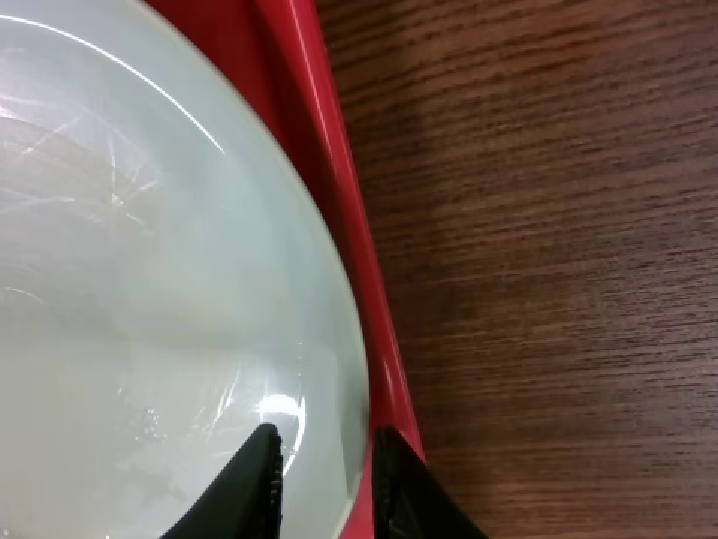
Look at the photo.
Query: Guess how far the surface at [157, 440] is from the lens.
[A] 0.126 metres
[B] 0.075 metres
Result: [A] 0.126 metres
Query: How far are the surface at [157, 440] and the plate near [77, 270] from each other?
[A] 0.025 metres
[B] 0.050 metres
Result: [B] 0.050 metres
Query: What distance is the surface at [168, 232] from the camera at?
[A] 0.070 metres
[B] 0.106 metres
[C] 0.046 metres
Result: [B] 0.106 metres
Query: Ranking the surface at [172, 425] and the surface at [189, 178] by distance from the camera, which comes out farther?
[A] the surface at [189, 178]
[B] the surface at [172, 425]
Result: [B] the surface at [172, 425]
Query: Say how far the surface at [394, 357] is from the surface at [172, 425].
[A] 0.038 metres
[B] 0.061 metres
Result: [B] 0.061 metres
